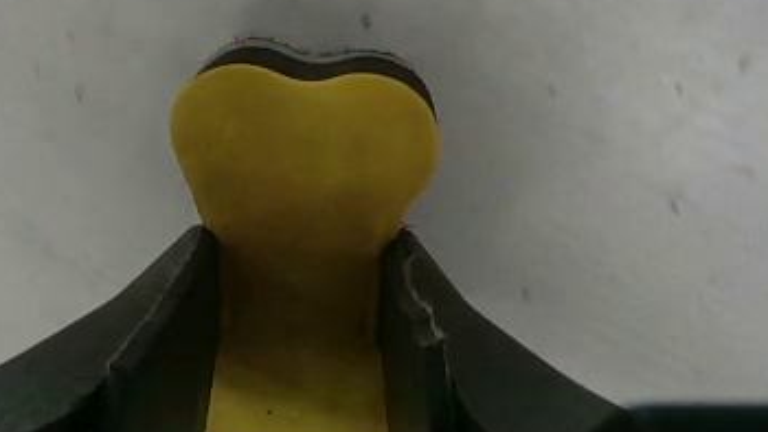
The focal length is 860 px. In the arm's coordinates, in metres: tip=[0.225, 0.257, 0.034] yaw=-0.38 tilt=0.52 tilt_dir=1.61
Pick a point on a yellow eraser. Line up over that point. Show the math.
Yellow eraser: at (301, 191)
Where the gripper would land: (301, 251)
Error right in the image ≈ 0.004 m
Error up in the image ≈ 0.019 m
Image right, in the arm's axes = (cos(yaw), sin(yaw)) = (cos(-0.38), sin(-0.38)) = (0.929, -0.371)
Image up, in the arm's axes = (-sin(yaw), cos(yaw)) = (0.371, 0.929)
Move = error right × image right + error up × image up = 0.004 × (0.929, -0.371) + 0.019 × (0.371, 0.929) = (0.011, 0.016) m
Target = tip + move = (0.225, 0.257) + (0.011, 0.016) = (0.236, 0.273) m
Distance to move = √(0.011² + 0.016²) = 0.019 m
Lined up before moving (within 0.02 m)? 0.019 < 0.02, so yes
